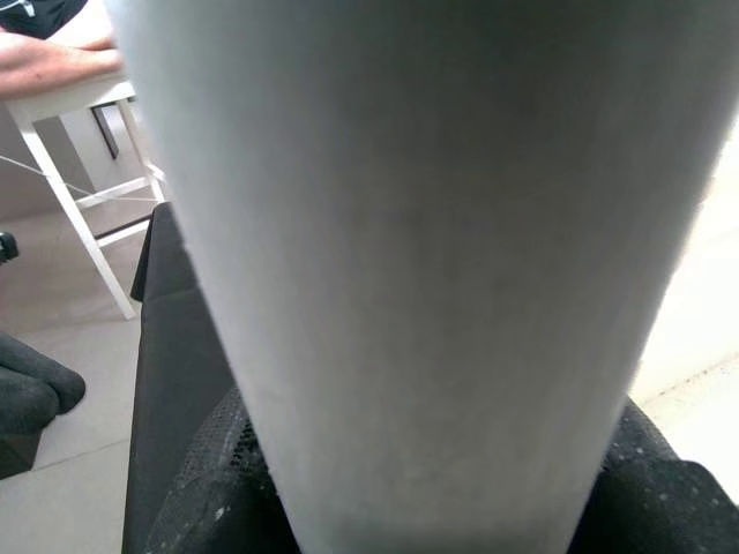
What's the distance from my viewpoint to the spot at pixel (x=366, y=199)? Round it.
about 4 cm
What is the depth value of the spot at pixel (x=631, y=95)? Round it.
about 4 cm
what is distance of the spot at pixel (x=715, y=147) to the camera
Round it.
about 4 cm
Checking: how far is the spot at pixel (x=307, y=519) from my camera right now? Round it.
about 6 cm
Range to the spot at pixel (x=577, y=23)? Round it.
about 3 cm
